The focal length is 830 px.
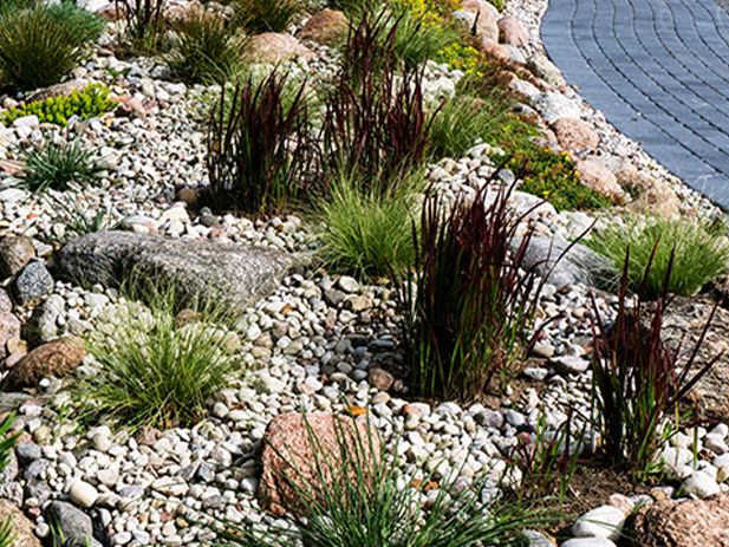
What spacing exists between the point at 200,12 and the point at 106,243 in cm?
330

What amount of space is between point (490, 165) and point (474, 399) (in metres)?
2.42

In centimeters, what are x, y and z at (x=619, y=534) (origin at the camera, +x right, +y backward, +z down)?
(79, -255, 81)

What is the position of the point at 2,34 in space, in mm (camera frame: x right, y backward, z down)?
(-2414, -5538, -1594)

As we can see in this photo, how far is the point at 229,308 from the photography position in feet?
11.8

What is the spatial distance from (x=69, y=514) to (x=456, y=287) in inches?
59.3

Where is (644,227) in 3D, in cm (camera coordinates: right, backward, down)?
(155, -456, -26)

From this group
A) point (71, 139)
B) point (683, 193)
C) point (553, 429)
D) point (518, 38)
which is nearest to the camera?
point (553, 429)

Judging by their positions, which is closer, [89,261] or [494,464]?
[494,464]

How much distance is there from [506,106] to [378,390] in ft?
12.4

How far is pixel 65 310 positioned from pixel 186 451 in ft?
3.85

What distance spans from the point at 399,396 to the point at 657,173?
387 centimetres

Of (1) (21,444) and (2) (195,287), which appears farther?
(2) (195,287)

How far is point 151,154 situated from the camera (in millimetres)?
4981

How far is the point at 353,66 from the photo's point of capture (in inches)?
209

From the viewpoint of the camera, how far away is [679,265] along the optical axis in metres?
4.03

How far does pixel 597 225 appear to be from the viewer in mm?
4890

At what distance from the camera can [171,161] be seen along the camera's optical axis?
494cm

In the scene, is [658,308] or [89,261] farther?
[89,261]

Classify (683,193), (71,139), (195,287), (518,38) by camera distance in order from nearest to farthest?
(195,287), (71,139), (683,193), (518,38)

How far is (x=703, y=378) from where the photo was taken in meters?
3.31

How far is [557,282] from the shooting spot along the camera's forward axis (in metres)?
4.14

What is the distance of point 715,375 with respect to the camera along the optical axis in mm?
3323
